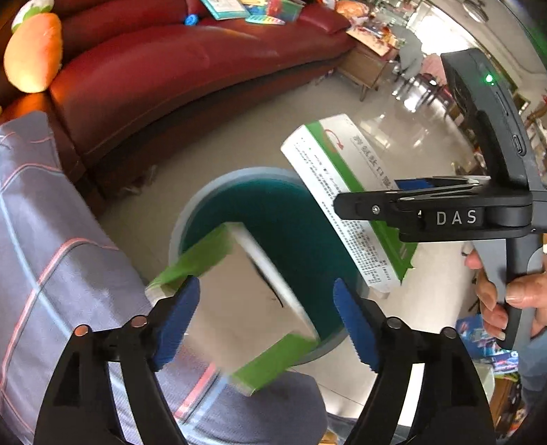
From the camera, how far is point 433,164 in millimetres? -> It's about 1430 mm away.
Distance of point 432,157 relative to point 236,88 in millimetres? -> Estimated: 1793 mm.
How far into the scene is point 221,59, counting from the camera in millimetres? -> Close to 466 mm.
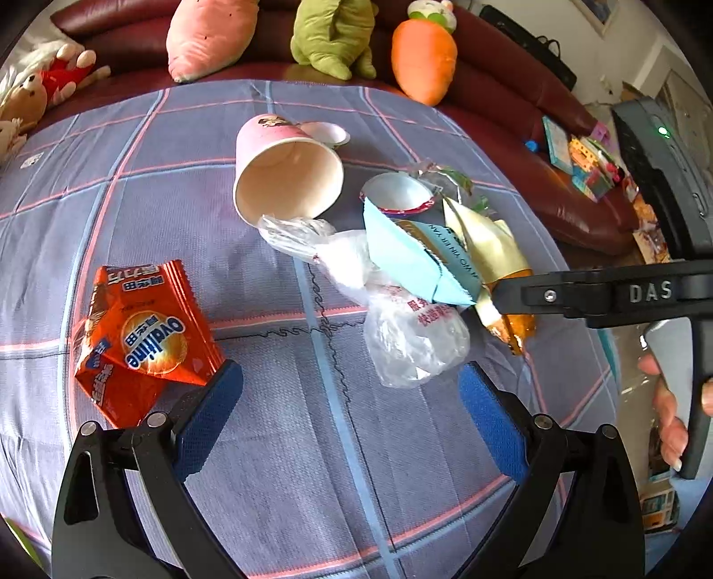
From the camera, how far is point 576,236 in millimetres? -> It's about 768 mm away.
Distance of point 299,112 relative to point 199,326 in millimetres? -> Estimated: 313 mm.
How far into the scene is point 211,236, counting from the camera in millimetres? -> Close to 173 mm.
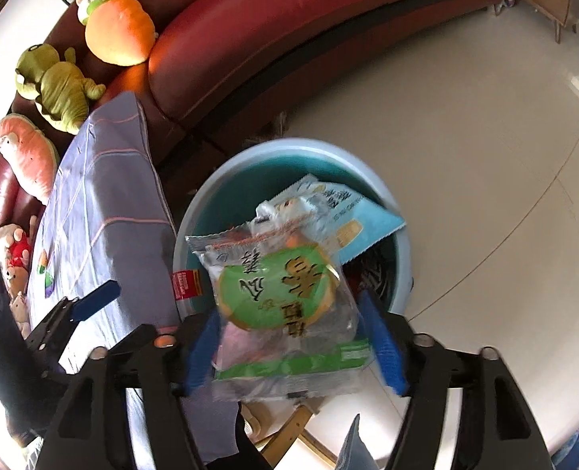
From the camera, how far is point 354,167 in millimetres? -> It's about 187 mm away.
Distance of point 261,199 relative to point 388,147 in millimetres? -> Estimated: 483 mm.
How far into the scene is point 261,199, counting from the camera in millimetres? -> Close to 291 mm.
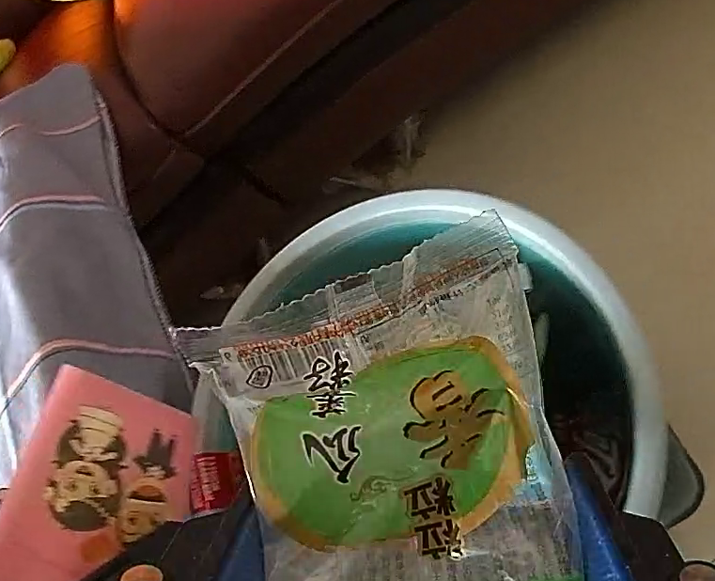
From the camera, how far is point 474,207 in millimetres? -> It's about 255 mm away.
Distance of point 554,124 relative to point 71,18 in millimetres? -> Estimated: 740 mm.
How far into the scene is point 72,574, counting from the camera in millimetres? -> Close to 138 mm.
